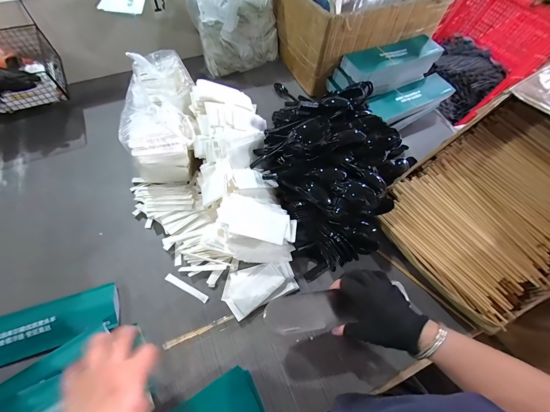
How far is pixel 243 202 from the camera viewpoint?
467mm

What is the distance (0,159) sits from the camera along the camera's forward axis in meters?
0.589

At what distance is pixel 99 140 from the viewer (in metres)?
0.614

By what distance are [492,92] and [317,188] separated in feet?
4.402

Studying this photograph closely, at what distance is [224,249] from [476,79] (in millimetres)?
1521

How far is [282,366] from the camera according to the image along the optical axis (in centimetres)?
42.9

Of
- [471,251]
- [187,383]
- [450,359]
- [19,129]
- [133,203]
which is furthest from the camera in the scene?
[19,129]

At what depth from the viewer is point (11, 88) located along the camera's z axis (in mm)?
550

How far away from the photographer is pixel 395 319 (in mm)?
365

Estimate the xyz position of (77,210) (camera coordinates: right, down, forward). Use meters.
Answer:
(-0.416, 0.009, 0.538)

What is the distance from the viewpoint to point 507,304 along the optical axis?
441 millimetres

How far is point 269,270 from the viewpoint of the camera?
47.9 centimetres

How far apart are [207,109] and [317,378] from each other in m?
0.539

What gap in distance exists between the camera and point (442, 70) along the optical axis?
4.683 ft

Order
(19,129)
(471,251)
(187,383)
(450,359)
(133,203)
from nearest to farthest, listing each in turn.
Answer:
1. (450,359)
2. (187,383)
3. (471,251)
4. (133,203)
5. (19,129)

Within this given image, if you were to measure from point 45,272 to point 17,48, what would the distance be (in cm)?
53.2

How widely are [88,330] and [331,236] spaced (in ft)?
1.467

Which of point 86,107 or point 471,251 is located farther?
point 86,107

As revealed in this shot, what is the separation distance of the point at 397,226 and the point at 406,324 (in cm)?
19.8

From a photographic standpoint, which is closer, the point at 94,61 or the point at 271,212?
the point at 271,212

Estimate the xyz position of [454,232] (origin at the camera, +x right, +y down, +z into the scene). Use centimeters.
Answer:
(33.4, 5.0, 47.6)

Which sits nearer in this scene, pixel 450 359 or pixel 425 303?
pixel 450 359

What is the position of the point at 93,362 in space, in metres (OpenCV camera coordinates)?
(-0.202, 0.174, 0.285)
